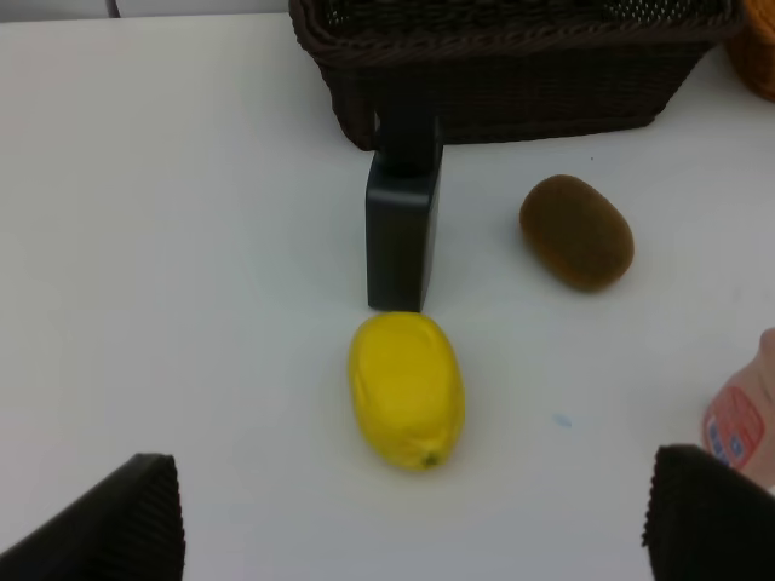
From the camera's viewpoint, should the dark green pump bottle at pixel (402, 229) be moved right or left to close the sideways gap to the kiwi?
Right
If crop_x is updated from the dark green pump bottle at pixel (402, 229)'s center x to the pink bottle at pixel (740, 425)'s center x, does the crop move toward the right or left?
Right
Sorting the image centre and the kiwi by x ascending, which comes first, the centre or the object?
The centre
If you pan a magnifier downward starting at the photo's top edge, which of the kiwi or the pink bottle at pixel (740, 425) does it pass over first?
The kiwi
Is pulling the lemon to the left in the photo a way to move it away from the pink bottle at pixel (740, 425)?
Yes
